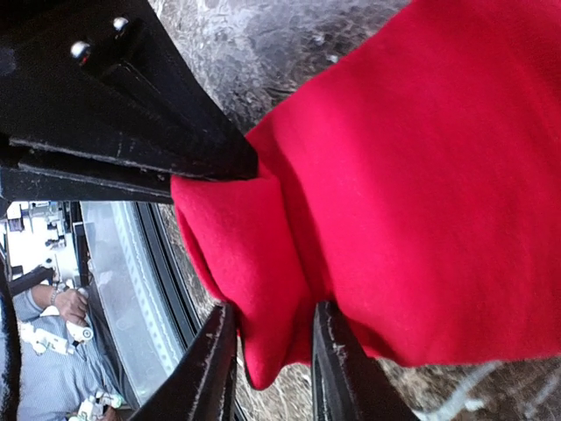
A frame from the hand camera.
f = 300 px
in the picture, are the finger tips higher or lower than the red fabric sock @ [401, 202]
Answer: Lower
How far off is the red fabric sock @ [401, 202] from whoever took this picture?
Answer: 6.3 centimetres
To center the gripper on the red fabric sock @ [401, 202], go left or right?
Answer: Right
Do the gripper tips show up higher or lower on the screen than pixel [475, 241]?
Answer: Lower
